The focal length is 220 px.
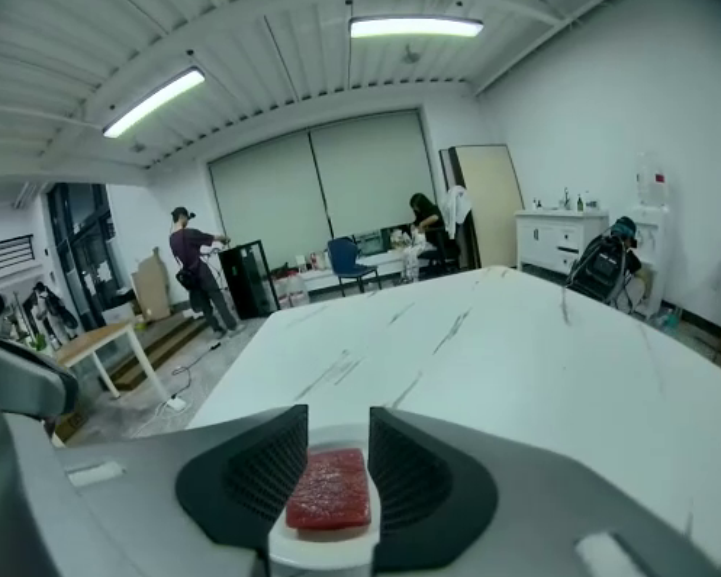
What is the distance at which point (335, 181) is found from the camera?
11.003 ft

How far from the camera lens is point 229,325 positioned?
8.659 ft

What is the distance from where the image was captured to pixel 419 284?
2.058 ft

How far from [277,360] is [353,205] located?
343.6 centimetres

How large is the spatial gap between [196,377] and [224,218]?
2.764 m

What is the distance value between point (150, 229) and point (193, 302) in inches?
87.02

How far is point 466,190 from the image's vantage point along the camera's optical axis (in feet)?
9.478

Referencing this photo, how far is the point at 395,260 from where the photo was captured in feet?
11.630

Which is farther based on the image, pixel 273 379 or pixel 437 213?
pixel 437 213

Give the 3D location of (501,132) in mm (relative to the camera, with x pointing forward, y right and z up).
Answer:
(2769, 2219, 2436)

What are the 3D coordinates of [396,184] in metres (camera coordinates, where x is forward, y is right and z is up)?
(3.425, 0.604, 1.691)

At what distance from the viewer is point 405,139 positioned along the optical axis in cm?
324.4

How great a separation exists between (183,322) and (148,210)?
7.473 feet

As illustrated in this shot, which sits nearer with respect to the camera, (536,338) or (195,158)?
(536,338)

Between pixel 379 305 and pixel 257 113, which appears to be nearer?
pixel 379 305

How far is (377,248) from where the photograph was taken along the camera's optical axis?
12.141ft

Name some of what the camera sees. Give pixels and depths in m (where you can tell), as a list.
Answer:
- plate [316, 550]
- meat [330, 492]: 0.138 m

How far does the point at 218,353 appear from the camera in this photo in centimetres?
219.5
